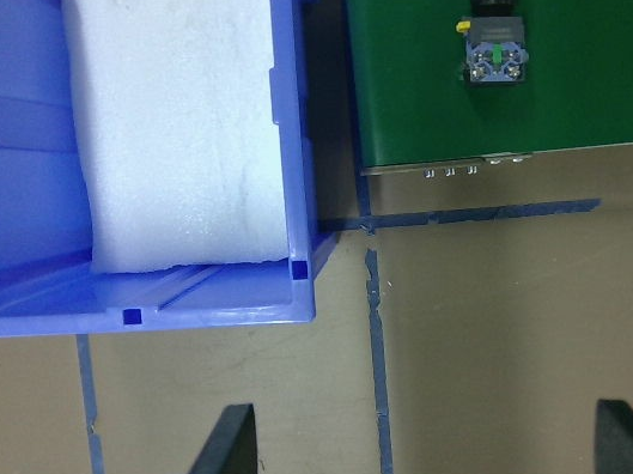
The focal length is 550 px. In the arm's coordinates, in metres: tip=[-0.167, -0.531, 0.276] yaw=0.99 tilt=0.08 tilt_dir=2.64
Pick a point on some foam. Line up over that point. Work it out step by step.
Foam: pixel (168, 7)
Going straight down, the gripper lands at: (399, 276)
Error right in the image: about -0.162 m
Error up in the image: about 0.203 m
Image right, in the arm's axes = (cos(yaw), sin(yaw)) = (cos(0.99), sin(0.99)) = (0.549, 0.836)
Image up, in the arm's axes = (-sin(yaw), cos(yaw)) = (-0.836, 0.549)
Move = error right * image right + error up * image up = -0.162 * (0.549, 0.836) + 0.203 * (-0.836, 0.549) = (-0.259, -0.024) m
Goal = tip + move = (-0.167, -0.531) + (-0.259, -0.024) = (-0.426, -0.555) m
Length of the move = sqrt((-0.259)^2 + (-0.024)^2) = 0.260 m
Lined up before moving (within 0.02 m)? 0.260 >= 0.02, so no
